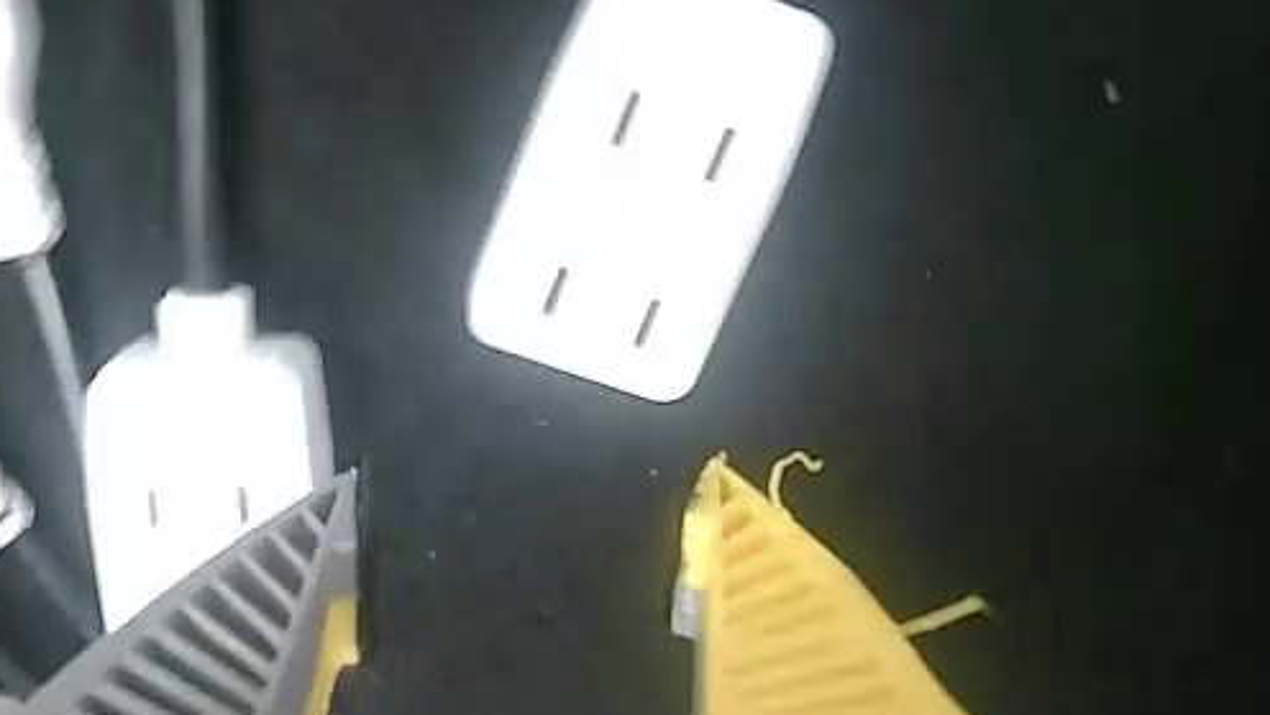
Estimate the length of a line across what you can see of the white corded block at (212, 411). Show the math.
True size ≈ 3.4 cm
Opposite edges: (87, 499), (311, 342)
Apparent size = sqrt((311 - 87)^2 + (499 - 342)^2) = 274 px
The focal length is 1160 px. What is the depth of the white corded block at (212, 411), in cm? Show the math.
Depth = focal length * true size / apparent size = 1160 * 3.4 / 274 = 14.4 cm
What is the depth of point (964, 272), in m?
0.151
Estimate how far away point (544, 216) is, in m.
0.140
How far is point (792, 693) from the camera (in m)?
0.099
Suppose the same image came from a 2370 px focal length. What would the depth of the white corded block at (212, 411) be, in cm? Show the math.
Depth = focal length * true size / apparent size = 2370 * 3.4 / 274 = 29.4 cm
